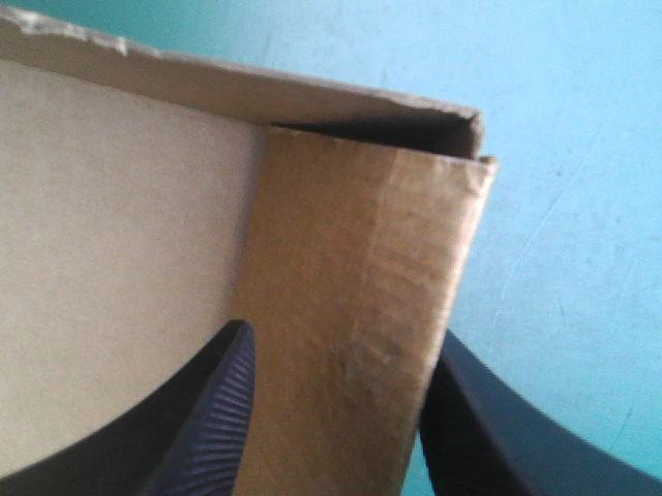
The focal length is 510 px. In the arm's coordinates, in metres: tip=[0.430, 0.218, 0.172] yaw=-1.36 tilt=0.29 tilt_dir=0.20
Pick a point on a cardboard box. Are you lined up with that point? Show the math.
Cardboard box: pixel (184, 193)
Going straight down, the gripper lands at: (331, 290)
Offset right in the picture ≈ -0.057 m
Offset up in the picture ≈ 0.037 m
Picture right, in the arm's axes = (cos(yaw), sin(yaw)) = (cos(-1.36), sin(-1.36)) = (0.209, -0.978)
Picture up, in the arm's axes = (-sin(yaw), cos(yaw)) = (0.978, 0.209)
Move = offset right × picture right + offset up × picture up = -0.057 × (0.209, -0.978) + 0.037 × (0.978, 0.209) = (0.024, 0.063) m
Goal = tip + move = (0.430, 0.218) + (0.024, 0.063) = (0.454, 0.281) m
Distance to move = √(0.024² + 0.063²) = 0.067 m
Lined up (within 0.02 m)? 0.067 ≥ 0.02, so no
